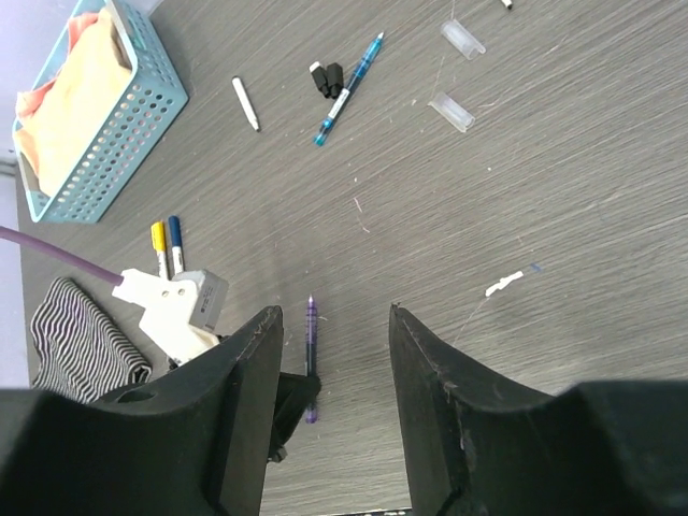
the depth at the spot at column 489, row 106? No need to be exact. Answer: 34 centimeters
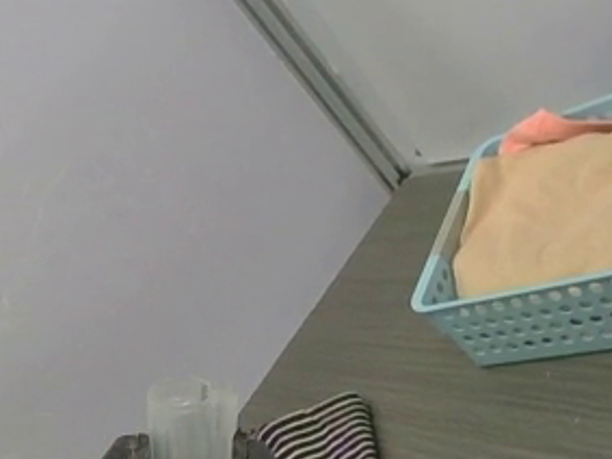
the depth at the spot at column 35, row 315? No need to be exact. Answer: 83 centimeters
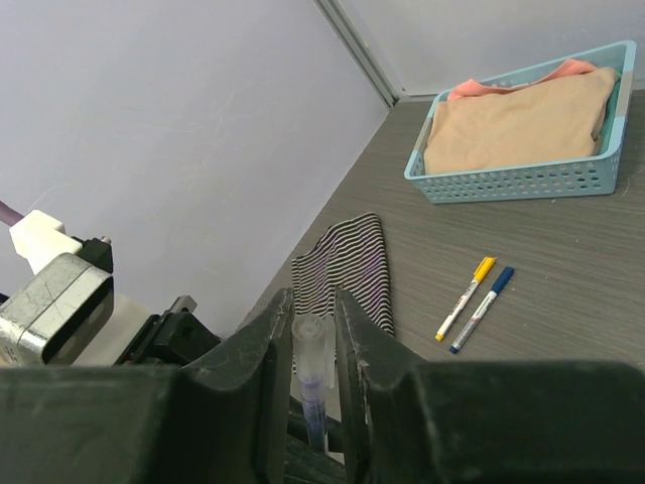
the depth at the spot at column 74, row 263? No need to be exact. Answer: 16 centimeters
